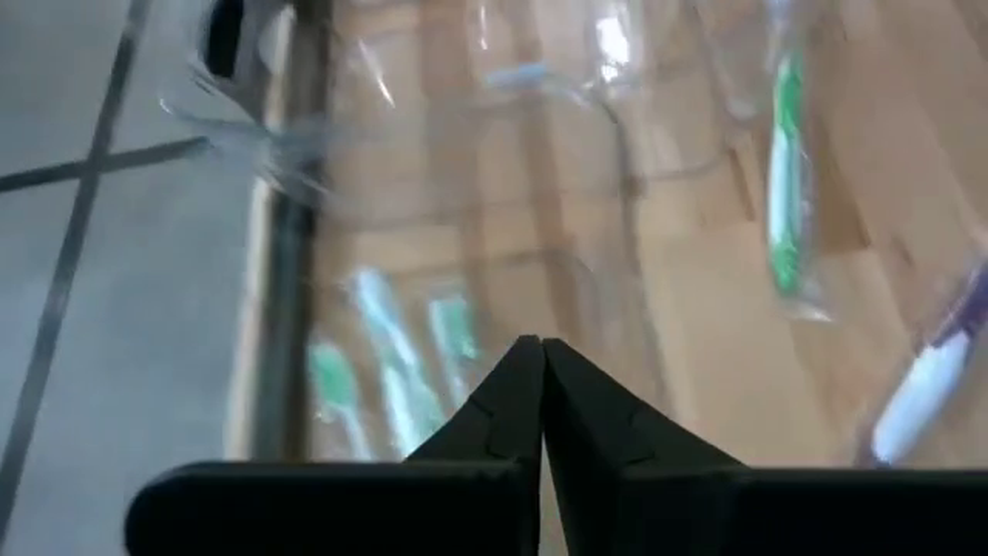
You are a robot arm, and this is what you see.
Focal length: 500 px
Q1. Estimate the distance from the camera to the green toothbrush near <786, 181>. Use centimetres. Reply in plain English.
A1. The camera sees the green toothbrush near <786, 181> at a depth of 23.4 centimeters.

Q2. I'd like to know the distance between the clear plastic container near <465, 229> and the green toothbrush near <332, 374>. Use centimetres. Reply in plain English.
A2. From the clear plastic container near <465, 229> to the green toothbrush near <332, 374> it is 10.0 centimeters.

